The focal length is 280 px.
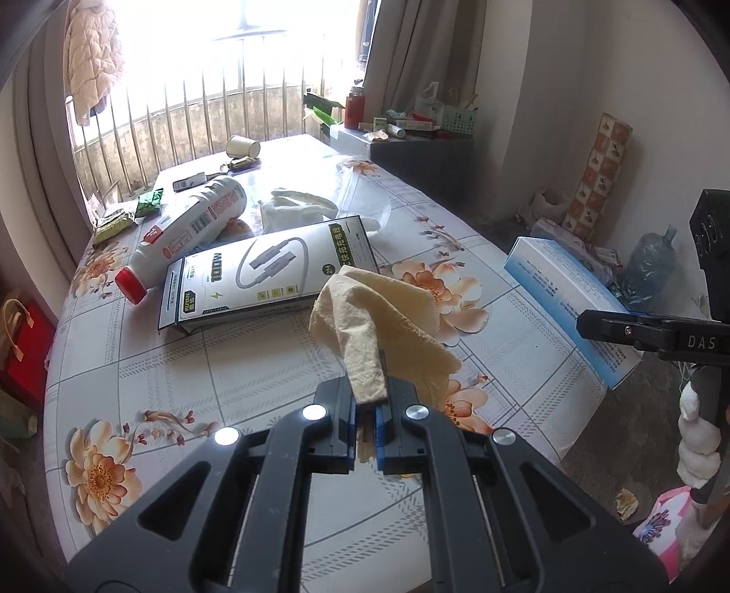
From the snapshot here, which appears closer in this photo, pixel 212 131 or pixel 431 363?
pixel 431 363

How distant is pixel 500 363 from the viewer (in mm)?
216

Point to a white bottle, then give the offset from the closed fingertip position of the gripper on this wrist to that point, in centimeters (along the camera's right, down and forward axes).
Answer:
(191, 227), offset (-19.3, -10.4, 13.1)

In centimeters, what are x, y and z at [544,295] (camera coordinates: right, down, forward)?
(12.5, 0.4, 17.0)

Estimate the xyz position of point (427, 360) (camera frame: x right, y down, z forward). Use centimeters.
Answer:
(2.7, 3.2, 12.3)

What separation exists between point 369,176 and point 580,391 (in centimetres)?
45.2

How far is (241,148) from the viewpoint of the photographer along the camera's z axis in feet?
2.12

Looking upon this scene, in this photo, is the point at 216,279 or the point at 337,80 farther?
the point at 337,80

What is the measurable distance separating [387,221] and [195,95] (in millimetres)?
2021

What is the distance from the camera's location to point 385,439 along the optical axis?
0.223 ft

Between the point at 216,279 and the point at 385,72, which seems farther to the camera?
the point at 385,72

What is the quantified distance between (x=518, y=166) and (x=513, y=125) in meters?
0.25

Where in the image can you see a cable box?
(269,273)

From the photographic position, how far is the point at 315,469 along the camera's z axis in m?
0.06

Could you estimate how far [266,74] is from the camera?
1.47 m

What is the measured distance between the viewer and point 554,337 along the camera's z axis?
235 millimetres

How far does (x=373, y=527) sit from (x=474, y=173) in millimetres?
1494

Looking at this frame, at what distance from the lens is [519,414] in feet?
0.59

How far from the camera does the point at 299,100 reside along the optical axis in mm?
1737

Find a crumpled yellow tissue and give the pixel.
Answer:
(378, 319)
